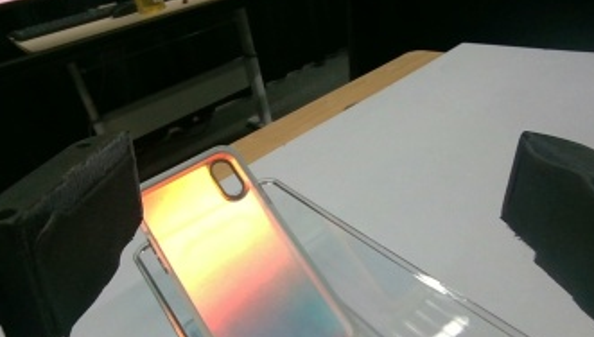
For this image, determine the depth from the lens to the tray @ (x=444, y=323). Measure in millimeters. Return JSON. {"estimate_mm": 231}
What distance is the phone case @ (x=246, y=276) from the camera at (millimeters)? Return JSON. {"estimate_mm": 227}
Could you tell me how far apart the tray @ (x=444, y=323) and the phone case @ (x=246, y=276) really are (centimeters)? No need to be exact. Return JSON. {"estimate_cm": 12}
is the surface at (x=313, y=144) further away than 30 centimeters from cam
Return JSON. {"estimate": true}
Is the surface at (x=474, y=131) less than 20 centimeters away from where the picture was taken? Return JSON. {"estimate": false}
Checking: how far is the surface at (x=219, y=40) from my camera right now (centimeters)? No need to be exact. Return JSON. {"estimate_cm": 184}
